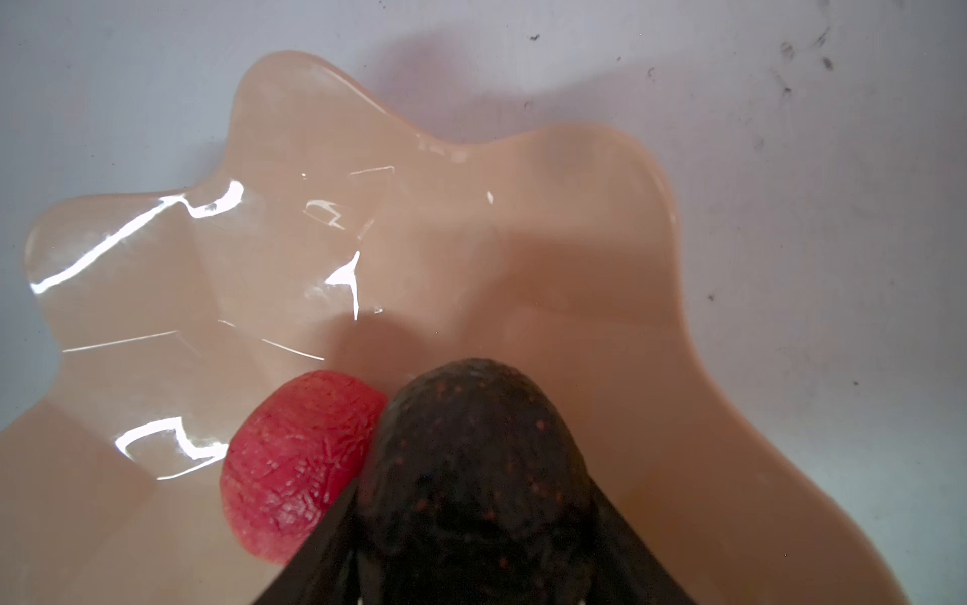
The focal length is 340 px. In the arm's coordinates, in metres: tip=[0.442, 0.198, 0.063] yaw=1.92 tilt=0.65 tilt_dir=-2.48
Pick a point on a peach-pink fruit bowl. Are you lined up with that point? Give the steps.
Peach-pink fruit bowl: pixel (471, 236)
Going straight down, the gripper lands at: (486, 447)
Gap right in the picture: about 0.003 m
Gap up in the picture: about 0.069 m
Picture right, in the arm's axes = (cos(yaw), sin(yaw)) = (cos(1.92), sin(1.92)) = (-0.342, 0.940)
Picture up, in the arm's axes = (-sin(yaw), cos(yaw)) = (-0.940, -0.342)
Move = gap right * picture right + gap up * picture up = 0.003 * (-0.342, 0.940) + 0.069 * (-0.940, -0.342) = (-0.066, -0.021) m
New position = tip + move = (0.442, 0.198) + (-0.066, -0.021) = (0.376, 0.177) m
Length of the move = sqrt((-0.066)^2 + (-0.021)^2) = 0.069 m
Lined up (within 0.02 m)? 0.069 >= 0.02, so no
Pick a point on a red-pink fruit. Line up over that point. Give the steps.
Red-pink fruit: pixel (292, 467)
Going straight down, the gripper lands at: (486, 447)
Gap right in the picture: about -0.049 m
Gap up in the picture: about 0.005 m (as if seen from straight overhead; perspective puts the point's pixel below the landing spot)
Picture right, in the arm's axes = (cos(yaw), sin(yaw)) = (cos(1.92), sin(1.92)) = (-0.342, 0.940)
Picture up, in the arm's axes = (-sin(yaw), cos(yaw)) = (-0.940, -0.342)
Move = gap right * picture right + gap up * picture up = -0.049 * (-0.342, 0.940) + 0.005 * (-0.940, -0.342) = (0.012, -0.048) m
New position = tip + move = (0.442, 0.198) + (0.012, -0.048) = (0.454, 0.150) m
Length of the move = sqrt(0.012^2 + (-0.048)^2) = 0.049 m
Lined up before the move (within 0.02 m)? 0.049 >= 0.02, so no
